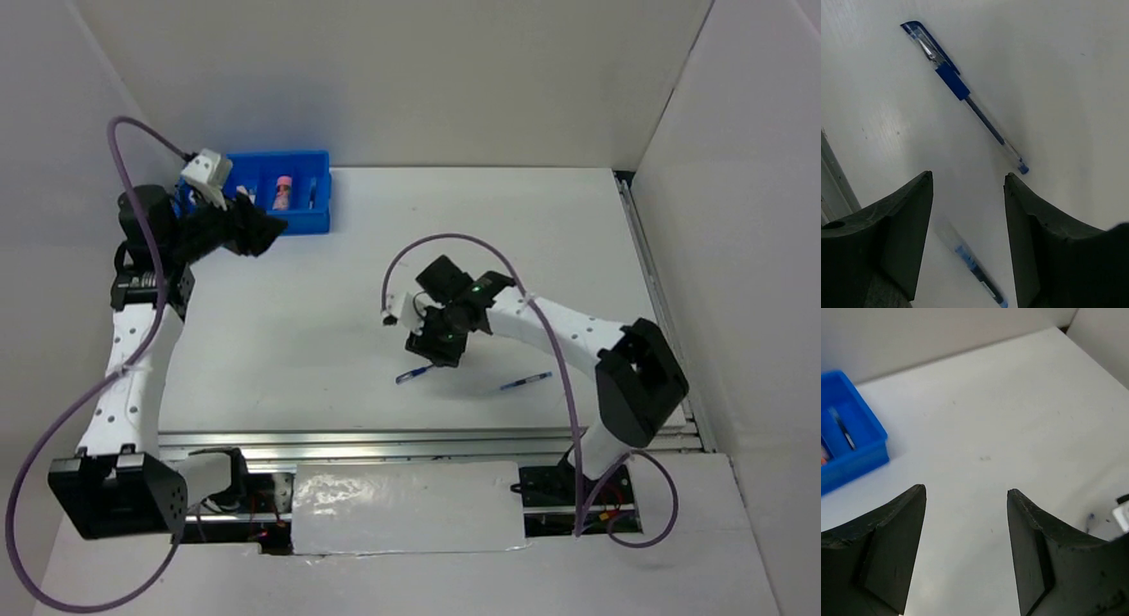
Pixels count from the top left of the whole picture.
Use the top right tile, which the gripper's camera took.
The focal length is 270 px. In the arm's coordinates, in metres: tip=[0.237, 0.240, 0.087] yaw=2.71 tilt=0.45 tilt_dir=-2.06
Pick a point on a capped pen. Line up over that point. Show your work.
Capped pen: pixel (965, 98)
Where the gripper would land: (969, 130)
Gap right in the picture ≈ -0.003 m
Gap up in the picture ≈ 0.027 m
Picture right, in the arm's axes = (cos(yaw), sin(yaw)) = (cos(2.71), sin(2.71)) = (-0.908, 0.418)
Picture up, in the arm's axes = (-sin(yaw), cos(yaw)) = (-0.418, -0.908)
Move = gap right × picture right + gap up × picture up = -0.003 × (-0.908, 0.418) + 0.027 × (-0.418, -0.908) = (-0.009, -0.026) m
Target = tip + move = (0.237, 0.240) + (-0.009, -0.026) = (0.228, 0.214) m
Distance to move = √((-0.009)² + (-0.026)²) = 0.028 m
Lined up to begin with (within 0.02 m)? 0.028 ≥ 0.02, so no
